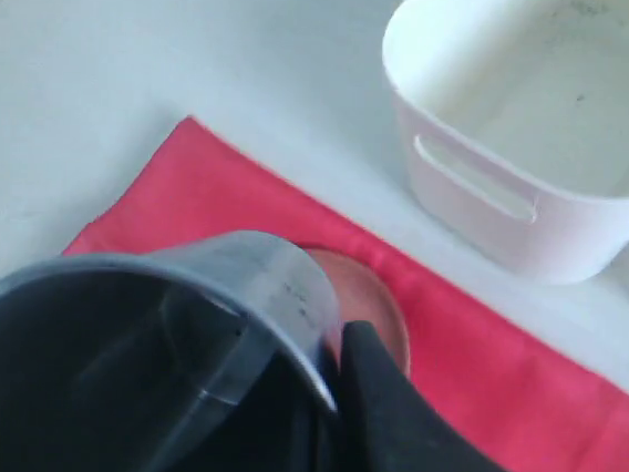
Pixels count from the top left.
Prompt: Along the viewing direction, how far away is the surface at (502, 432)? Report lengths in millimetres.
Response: It's 338 mm away.

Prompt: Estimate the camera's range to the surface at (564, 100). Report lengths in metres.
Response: The surface at (564, 100) sits about 0.419 m away.

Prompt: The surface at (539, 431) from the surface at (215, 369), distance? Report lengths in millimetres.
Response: About 246 mm, straight-line.

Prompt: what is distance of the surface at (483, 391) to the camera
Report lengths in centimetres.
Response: Somewhere near 34.9 cm.

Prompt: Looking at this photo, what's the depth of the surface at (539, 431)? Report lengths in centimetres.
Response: 33.3 cm, roughly.

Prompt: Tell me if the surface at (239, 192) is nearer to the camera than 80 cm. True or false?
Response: true

